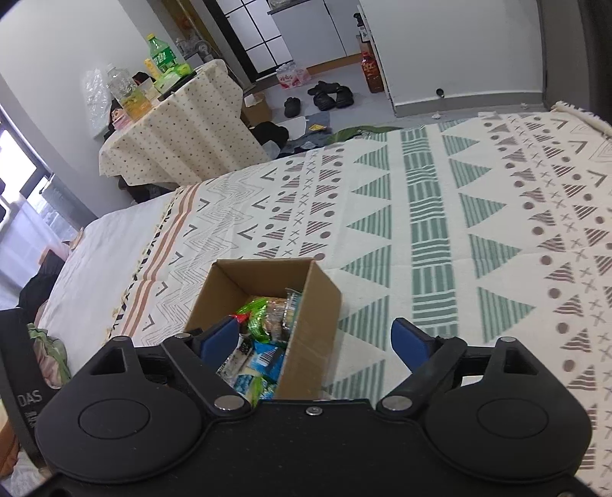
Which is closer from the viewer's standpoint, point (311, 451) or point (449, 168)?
point (311, 451)

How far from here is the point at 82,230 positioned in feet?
3.393

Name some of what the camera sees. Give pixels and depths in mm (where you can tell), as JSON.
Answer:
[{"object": "patterned bed cover", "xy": [440, 237], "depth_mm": 365}, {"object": "dotted cloth", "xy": [180, 130], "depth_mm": 760}, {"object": "water pack", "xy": [291, 77]}, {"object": "open cardboard box", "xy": [318, 310], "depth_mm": 288}]

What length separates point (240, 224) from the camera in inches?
22.43

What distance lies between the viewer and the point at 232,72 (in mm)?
2765

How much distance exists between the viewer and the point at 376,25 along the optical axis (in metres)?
1.048

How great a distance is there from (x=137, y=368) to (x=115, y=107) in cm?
179.3

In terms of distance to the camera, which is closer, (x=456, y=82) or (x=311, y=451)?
(x=311, y=451)

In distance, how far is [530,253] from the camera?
0.948 ft

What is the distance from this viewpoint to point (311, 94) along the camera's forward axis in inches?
74.56

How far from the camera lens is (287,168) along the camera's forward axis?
0.621 m

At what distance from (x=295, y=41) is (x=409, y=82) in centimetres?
145.2

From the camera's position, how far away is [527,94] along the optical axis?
1054mm

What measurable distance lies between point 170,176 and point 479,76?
1.535m

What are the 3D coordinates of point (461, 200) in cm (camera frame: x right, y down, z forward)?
(22.2, -7.5, 38.4)

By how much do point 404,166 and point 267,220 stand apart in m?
0.276

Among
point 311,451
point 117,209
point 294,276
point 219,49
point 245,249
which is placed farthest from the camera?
point 219,49

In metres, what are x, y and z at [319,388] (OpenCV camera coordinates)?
(0.005, 0.146, 0.278)
